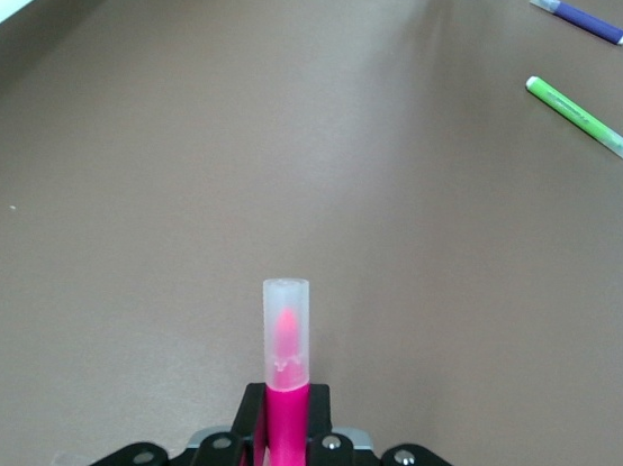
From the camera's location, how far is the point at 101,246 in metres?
0.311

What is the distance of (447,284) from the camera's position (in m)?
0.338

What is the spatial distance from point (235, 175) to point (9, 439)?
9.10 inches

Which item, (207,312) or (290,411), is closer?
(290,411)

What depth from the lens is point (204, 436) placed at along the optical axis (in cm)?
12.7

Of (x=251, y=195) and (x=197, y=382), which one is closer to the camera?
(x=197, y=382)

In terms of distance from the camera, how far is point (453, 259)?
13.83 inches

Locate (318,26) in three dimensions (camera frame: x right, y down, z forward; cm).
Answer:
(0.8, -23.1, 49.2)

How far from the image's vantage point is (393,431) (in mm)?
273

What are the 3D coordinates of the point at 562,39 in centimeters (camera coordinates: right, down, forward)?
(32.1, -24.7, 55.8)

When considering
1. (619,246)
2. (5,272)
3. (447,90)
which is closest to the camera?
(5,272)

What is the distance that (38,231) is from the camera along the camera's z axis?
0.310 meters

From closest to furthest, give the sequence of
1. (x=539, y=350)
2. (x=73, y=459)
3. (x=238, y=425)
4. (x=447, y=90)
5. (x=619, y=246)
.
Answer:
(x=238, y=425) → (x=73, y=459) → (x=539, y=350) → (x=619, y=246) → (x=447, y=90)

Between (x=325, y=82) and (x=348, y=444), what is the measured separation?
1.273 ft

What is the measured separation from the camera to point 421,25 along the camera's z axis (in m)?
0.525

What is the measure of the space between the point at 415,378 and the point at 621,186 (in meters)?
0.308

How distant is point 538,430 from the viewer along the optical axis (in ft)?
0.942

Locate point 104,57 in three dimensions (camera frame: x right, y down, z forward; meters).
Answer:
(-0.195, -0.165, 0.413)

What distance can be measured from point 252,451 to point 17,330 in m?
0.223

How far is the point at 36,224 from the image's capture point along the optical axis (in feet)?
1.026

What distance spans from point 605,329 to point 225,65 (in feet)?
1.345

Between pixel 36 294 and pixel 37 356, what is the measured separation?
0.043m

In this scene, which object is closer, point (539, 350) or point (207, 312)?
point (207, 312)
